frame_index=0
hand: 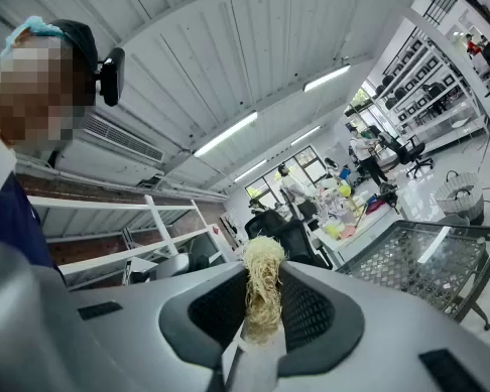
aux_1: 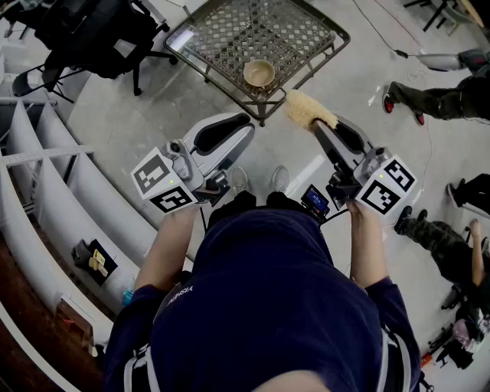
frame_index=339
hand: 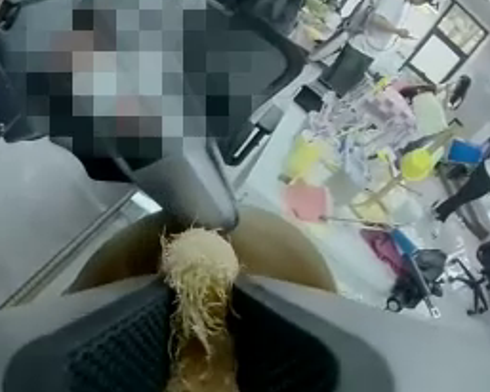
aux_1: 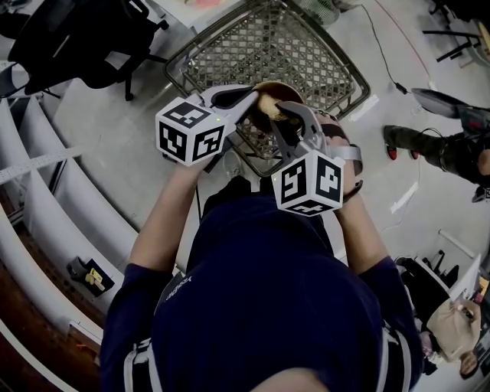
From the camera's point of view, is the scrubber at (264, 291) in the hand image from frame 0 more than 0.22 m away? no
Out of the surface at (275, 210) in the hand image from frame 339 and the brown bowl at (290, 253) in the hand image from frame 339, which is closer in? The brown bowl at (290, 253) in the hand image from frame 339, I think.
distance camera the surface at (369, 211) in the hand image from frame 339 Close to 0.80 m.
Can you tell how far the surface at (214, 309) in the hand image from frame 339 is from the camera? Approximately 0.10 m.
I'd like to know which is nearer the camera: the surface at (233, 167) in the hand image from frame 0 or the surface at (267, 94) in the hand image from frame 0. I'd say the surface at (267, 94) in the hand image from frame 0.
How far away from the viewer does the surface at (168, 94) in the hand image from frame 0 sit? Looks like 1.54 m.
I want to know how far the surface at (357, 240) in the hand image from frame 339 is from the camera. It's 0.71 m away.
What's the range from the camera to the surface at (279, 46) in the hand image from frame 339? 0.67 m from the camera.
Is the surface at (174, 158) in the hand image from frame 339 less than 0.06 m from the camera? no
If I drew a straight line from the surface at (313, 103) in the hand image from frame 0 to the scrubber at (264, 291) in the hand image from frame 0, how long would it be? Estimated: 4.42 m.
